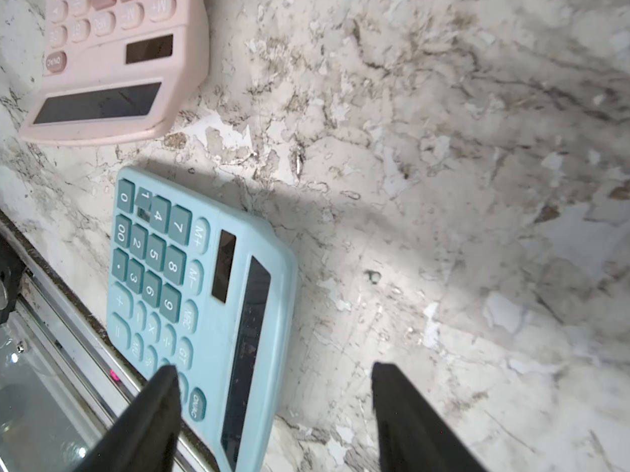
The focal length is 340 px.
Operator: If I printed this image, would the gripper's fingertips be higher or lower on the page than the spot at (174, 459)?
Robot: The gripper's fingertips are higher in the image.
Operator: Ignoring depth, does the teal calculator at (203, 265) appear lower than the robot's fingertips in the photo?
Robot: No.
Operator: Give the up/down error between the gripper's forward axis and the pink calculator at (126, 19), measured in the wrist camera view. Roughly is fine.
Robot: It's 9 centimetres up.
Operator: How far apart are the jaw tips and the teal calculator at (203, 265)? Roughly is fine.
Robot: It's 7 centimetres.
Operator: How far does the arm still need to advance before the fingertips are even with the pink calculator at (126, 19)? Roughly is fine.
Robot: Approximately 13 centimetres.
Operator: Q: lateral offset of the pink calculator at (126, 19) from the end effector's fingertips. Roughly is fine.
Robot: 7 centimetres to the left, roughly.
